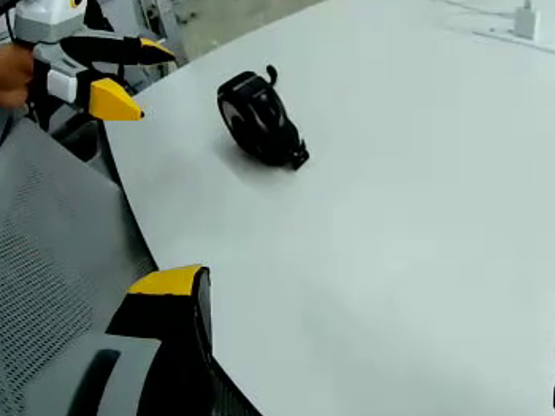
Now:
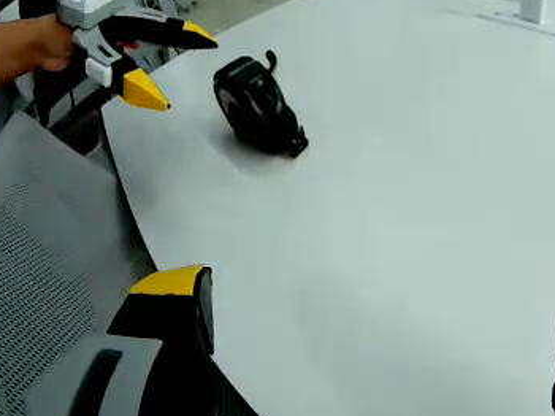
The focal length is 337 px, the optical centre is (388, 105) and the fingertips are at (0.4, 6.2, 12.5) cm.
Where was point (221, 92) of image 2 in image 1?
[225, 106]
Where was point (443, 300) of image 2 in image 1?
[440, 309]
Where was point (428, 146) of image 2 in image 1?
[426, 159]
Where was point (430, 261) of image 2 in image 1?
[428, 270]
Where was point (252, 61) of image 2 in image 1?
[255, 76]
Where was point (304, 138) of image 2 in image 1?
[305, 151]
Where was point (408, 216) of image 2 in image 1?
[406, 226]
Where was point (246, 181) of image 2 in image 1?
[248, 192]
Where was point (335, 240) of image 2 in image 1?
[336, 248]
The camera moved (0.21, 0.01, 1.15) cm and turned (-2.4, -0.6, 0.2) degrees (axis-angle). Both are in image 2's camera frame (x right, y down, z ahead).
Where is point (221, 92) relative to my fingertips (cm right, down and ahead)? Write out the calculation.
Match in image 1: (225, 106)
Lens distortion: too large to triangulate
Depth ~ 30.1 cm
Right of the camera ~ -16.4 cm
Down from the camera ~ -1.2 cm
From the fingertips = (right, down, depth) - fingertips = (-16.4, -1.2, 30.1) - (0.4, 6.2, 12.5) = (-16.8, -7.4, 17.6) cm
Would the fingertips close on that exact spot? no
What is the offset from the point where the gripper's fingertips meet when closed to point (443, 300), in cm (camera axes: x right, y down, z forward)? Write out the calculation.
Match in image 1: (440, 309)
Lens distortion: too large to triangulate
Depth ~ 18.9 cm
Right of the camera ~ 3.5 cm
Down from the camera ~ 12.6 cm
From the fingertips = (right, down, depth) - fingertips = (3.5, 12.6, 18.9) - (0.4, 6.2, 12.5) = (3.1, 6.4, 6.4) cm
Would the fingertips close on that exact spot? no
